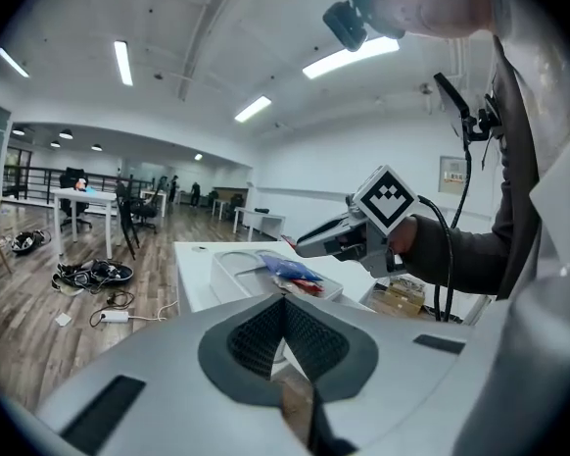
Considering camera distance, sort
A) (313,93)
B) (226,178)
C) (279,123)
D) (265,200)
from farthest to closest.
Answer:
(226,178) → (265,200) → (279,123) → (313,93)

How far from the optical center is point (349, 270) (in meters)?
0.663

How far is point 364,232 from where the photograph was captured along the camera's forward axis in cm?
18.8

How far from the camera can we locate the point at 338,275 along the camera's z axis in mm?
589

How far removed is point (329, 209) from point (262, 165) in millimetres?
2741

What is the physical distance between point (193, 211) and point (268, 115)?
4489 mm

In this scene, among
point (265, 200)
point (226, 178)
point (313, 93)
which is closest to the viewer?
point (313, 93)

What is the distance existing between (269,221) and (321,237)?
404.2 cm

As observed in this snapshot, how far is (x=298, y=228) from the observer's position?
11.448 feet

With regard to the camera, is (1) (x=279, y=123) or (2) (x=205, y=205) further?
(2) (x=205, y=205)

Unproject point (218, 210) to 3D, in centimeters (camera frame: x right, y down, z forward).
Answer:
(-267.7, -70.0, 566.3)

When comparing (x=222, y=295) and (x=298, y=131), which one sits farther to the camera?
(x=298, y=131)

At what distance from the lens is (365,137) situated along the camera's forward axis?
221.7cm

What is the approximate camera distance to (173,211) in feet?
15.253

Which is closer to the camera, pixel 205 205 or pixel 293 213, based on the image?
pixel 293 213

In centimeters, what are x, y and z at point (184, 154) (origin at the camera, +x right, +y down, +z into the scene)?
(-379.1, -273.6, 455.6)

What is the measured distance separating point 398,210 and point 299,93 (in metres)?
3.386

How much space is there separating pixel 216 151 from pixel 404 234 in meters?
4.631

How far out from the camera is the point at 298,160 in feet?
11.118

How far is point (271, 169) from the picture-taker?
4.105 meters

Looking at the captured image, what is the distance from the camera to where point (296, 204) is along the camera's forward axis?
3.548 m

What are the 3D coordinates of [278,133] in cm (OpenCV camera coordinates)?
(-18.2, -272.8, 382.6)

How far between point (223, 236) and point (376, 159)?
352.3 centimetres
